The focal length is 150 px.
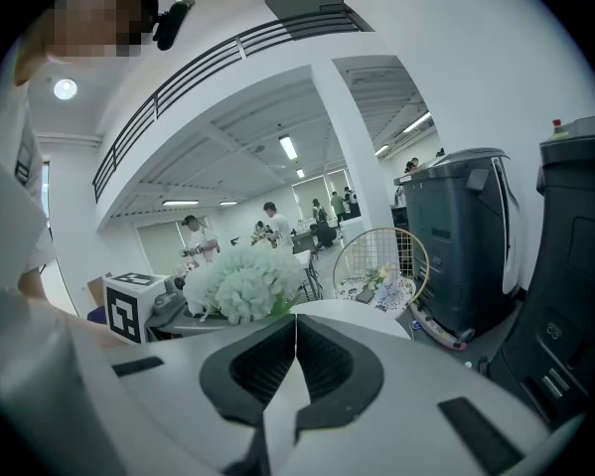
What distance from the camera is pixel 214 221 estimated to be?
204.77 inches

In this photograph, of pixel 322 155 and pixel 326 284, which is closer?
pixel 326 284

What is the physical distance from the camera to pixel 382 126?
127.52 inches

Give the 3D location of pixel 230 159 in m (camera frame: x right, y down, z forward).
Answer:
(-1.412, -1.677, 2.843)

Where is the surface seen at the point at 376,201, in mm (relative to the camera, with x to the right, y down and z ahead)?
(660, -306, 1151)

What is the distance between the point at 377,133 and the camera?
3.695 m

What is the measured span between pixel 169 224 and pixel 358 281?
612.2 cm

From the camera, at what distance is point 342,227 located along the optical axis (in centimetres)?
419.7

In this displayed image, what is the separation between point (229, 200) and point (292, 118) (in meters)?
3.508

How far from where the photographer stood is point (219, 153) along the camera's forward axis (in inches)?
97.93

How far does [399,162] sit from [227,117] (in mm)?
5734

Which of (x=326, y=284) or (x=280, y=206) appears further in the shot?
(x=280, y=206)

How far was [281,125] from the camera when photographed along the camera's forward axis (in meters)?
2.319

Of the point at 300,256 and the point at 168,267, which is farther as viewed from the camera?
the point at 168,267

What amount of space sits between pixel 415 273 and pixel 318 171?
4.663m

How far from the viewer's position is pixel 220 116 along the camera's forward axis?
156.1 cm

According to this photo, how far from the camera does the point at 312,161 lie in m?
4.769

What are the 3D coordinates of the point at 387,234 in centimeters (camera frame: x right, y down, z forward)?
(79.3, -3.6, 120.8)

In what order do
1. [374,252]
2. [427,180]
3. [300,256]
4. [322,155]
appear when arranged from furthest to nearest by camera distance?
[322,155] > [300,256] > [374,252] > [427,180]

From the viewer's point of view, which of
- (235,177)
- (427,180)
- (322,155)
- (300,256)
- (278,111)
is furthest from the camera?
(322,155)

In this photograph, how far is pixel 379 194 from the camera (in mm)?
1135

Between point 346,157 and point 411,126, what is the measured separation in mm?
3262

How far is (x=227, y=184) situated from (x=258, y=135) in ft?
7.885
